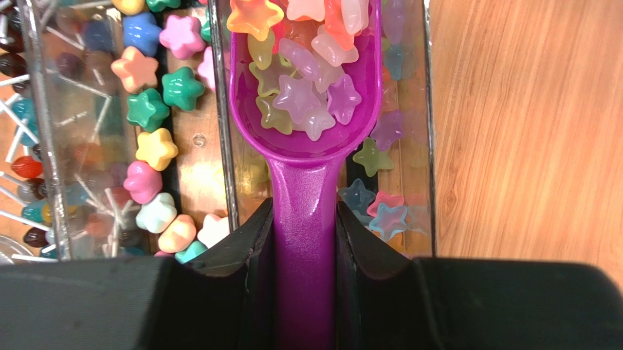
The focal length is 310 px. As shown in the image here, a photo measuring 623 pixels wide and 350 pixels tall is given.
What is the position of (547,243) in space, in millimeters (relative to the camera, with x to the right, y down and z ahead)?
(134, 39, 173)

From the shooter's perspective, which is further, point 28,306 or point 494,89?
point 494,89

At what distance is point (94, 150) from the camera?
0.552 feet

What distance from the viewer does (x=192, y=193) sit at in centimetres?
18.9

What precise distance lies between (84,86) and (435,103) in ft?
0.62

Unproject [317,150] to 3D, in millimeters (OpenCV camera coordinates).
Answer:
(3, -8, 103)

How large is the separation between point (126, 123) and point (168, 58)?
0.04 metres

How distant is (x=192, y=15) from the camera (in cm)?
17.5

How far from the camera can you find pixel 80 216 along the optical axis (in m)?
0.16

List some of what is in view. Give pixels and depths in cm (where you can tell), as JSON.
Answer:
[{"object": "clear tray", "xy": [426, 88]}, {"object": "purple scoop", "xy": [303, 131], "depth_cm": 10.4}]

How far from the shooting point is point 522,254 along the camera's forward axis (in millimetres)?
175

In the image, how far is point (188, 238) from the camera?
0.604 feet

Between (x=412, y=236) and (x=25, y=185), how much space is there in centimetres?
24.9

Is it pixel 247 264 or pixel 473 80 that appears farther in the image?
pixel 473 80

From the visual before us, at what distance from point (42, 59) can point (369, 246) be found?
17.4cm

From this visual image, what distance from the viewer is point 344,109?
0.10m

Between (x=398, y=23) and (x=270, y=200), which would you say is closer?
(x=270, y=200)

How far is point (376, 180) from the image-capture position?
6.74 inches
